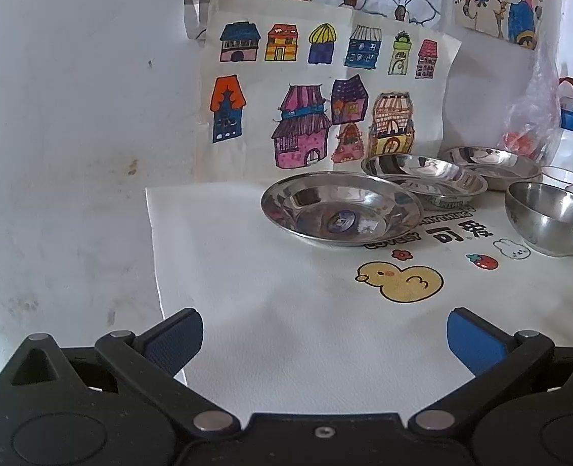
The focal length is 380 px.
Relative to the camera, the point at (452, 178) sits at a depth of 460 mm.
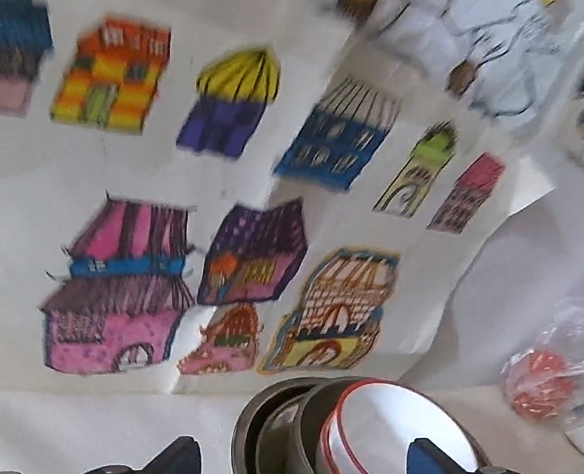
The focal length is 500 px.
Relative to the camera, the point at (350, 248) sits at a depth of 299 mm.
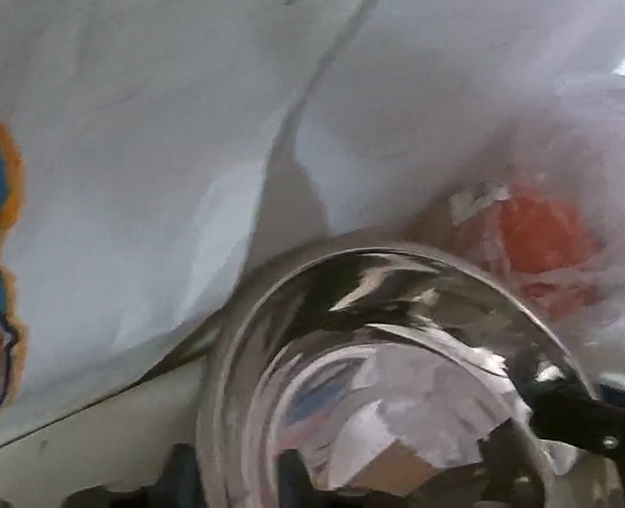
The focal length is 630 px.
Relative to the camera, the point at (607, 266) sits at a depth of 232 mm.
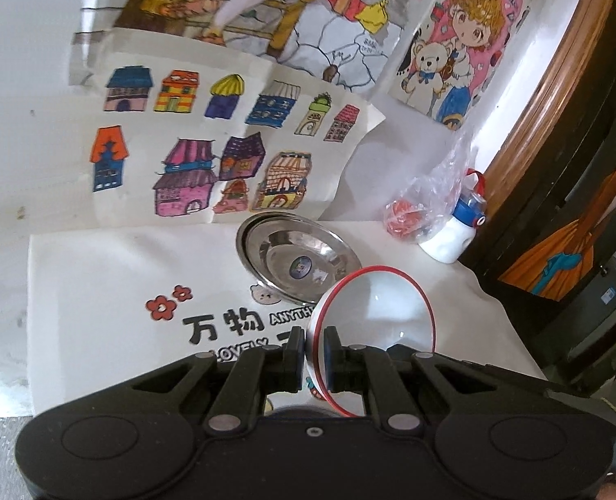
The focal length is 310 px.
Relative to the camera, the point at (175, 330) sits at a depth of 270 mm.
